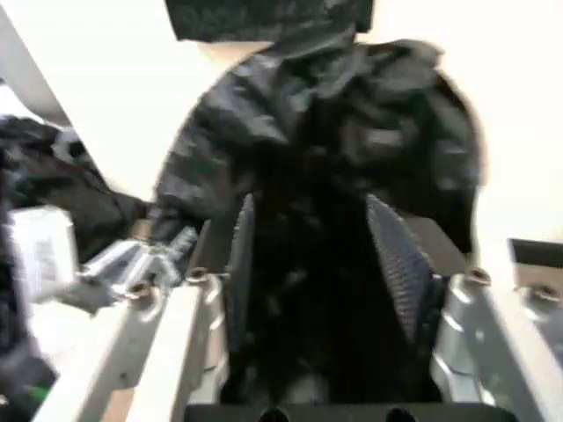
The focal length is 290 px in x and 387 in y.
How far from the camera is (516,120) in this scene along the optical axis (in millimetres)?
457

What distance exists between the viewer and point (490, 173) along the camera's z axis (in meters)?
0.52

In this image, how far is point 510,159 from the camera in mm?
498

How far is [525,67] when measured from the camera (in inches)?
16.16

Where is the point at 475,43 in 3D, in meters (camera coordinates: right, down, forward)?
(0.292, -0.187, 0.408)

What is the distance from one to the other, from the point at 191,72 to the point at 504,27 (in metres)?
0.51

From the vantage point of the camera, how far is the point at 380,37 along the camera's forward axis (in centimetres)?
42.7

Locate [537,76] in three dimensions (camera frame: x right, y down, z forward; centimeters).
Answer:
(38.6, -15.3, 41.3)

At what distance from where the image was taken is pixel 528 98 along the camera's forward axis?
0.43 m

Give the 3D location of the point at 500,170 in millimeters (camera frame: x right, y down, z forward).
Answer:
(413, -60, 515)

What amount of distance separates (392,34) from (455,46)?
92 mm

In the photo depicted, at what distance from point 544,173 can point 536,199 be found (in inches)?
1.99

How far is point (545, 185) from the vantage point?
1.675 ft

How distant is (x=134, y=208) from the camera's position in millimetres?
856

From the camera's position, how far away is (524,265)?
2.018 ft

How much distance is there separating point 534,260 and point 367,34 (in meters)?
0.54
